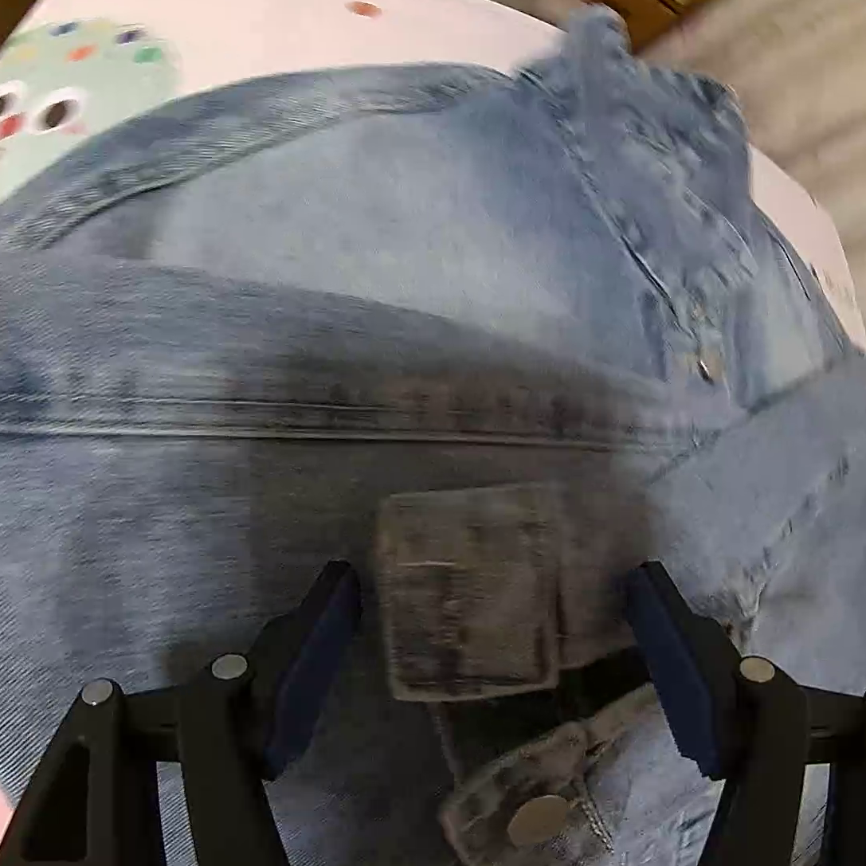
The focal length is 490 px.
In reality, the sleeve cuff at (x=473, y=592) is 0.04 meters wide.
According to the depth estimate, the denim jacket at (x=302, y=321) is 0.11 meters from the camera.
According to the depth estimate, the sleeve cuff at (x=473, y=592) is 0.11 meters from the camera.
